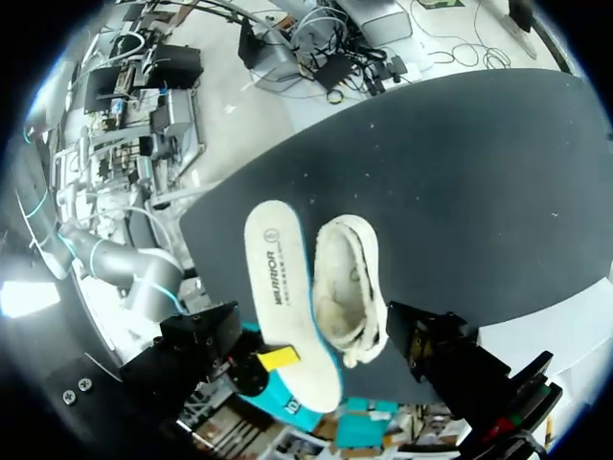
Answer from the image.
From the viewpoint of this photo, the white insole at (279, 282) is 177 millimeters away.
Between the shoe at (350, 288) and the point at (191, 236), the lens is nearest to the shoe at (350, 288).
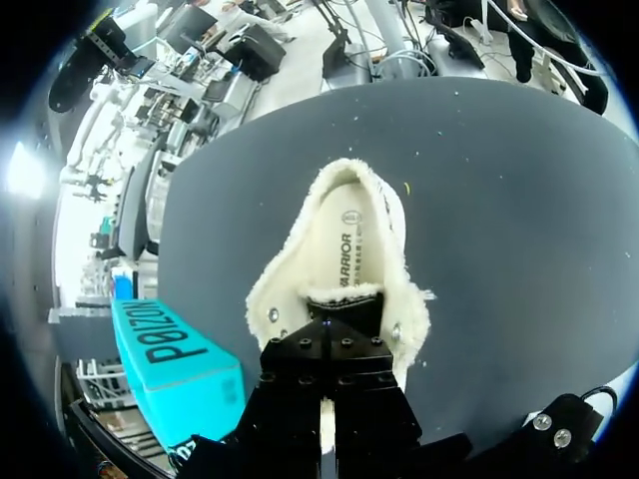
From the viewpoint of this photo, the insole at (344, 243) is 174 millimeters away.
Between the tongue at (339, 296) and the point at (346, 143), the lens is nearest to the tongue at (339, 296).
